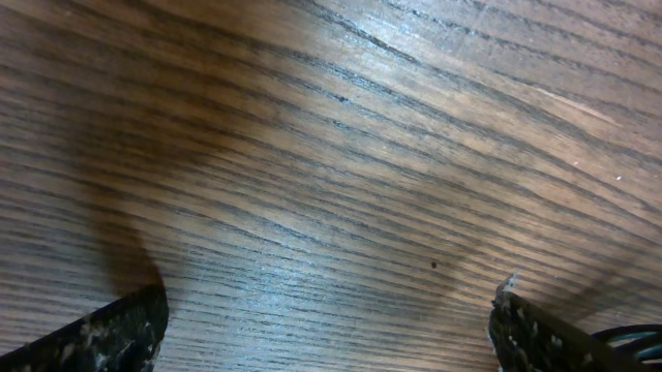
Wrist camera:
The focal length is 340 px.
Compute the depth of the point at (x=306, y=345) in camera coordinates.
11.3 cm
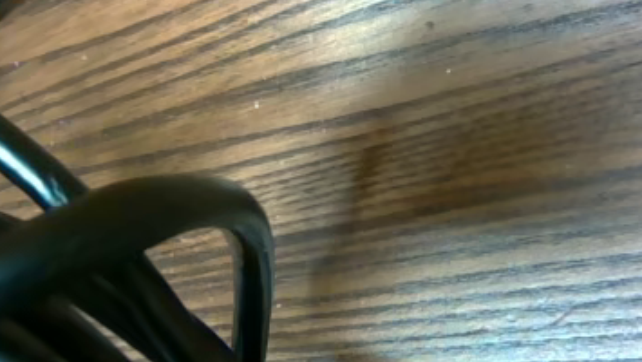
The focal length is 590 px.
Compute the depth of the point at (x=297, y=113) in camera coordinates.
12.8 cm
